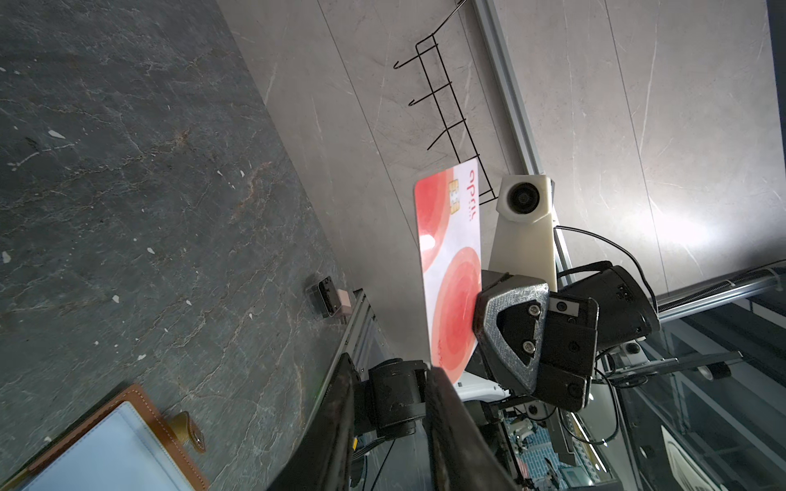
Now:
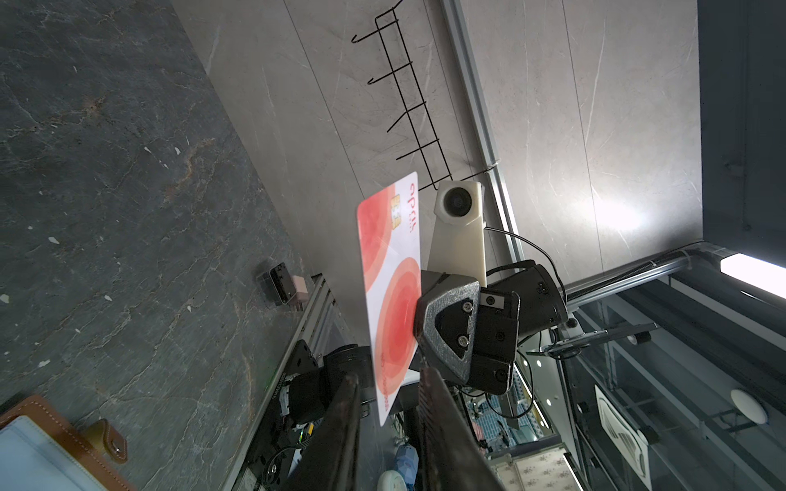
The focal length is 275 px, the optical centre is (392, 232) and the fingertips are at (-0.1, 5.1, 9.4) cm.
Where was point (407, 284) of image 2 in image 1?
[465, 275]
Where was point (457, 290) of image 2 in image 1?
[522, 290]
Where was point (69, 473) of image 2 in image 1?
[158, 458]
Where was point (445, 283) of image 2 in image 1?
[508, 282]
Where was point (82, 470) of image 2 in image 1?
[168, 457]
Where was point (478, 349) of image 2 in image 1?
[546, 359]
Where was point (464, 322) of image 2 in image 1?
[530, 326]
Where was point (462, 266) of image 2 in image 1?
[528, 267]
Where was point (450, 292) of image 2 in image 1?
[514, 291]
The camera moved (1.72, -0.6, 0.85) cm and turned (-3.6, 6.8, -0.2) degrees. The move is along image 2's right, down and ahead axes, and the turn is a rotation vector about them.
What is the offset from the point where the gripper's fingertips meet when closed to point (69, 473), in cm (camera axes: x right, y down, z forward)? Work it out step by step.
In image 1: (158, 458)
Lens distortion: small
Without the rotation = (158, 458) rotated by (3.6, -6.8, 0.2) degrees = (109, 453)
Shift in x = 109 - 69 = 40 px
Pixels from centre = 109 - 392 = -283 px
Depth = (focal length × move right - pixels from centre × move ahead) / shift = (275 × 1.72 - (-283) × 0.85) / 40 = (473 - (-240.55)) / 40 = 713.55 / 40 = 17.8 cm
Right of the camera ≈ -20.8 cm
Down from the camera ≈ 14.6 cm
From the fingertips = (right, down, depth) - fingertips = (-20.8, 14.6, 17.8) - (-0.1, 5.1, 9.4) = (-20.7, 9.5, 8.4) cm
Would closing now pinch that exact spot? no
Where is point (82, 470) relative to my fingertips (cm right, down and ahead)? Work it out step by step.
In image 1: (168, 457)
Lens distortion: small
Without the rotation = (168, 457) rotated by (3.6, -6.8, 0.2) degrees = (121, 451)
Shift in x = 121 - 82 = 39 px
Pixels from centre = 121 - 392 = -271 px
Depth = (focal length × move right - pixels from centre × move ahead) / shift = (275 × 1.72 - (-271) × 0.85) / 39 = (473 - (-230.35)) / 39 = 703.35 / 39 = 18.0 cm
Right of the camera ≈ -20.2 cm
Down from the camera ≈ 14.6 cm
From the fingertips = (right, down, depth) - fingertips = (-20.2, 14.6, 18.0) - (-0.1, 5.1, 9.4) = (-20.1, 9.5, 8.6) cm
Would closing now pinch that exact spot? no
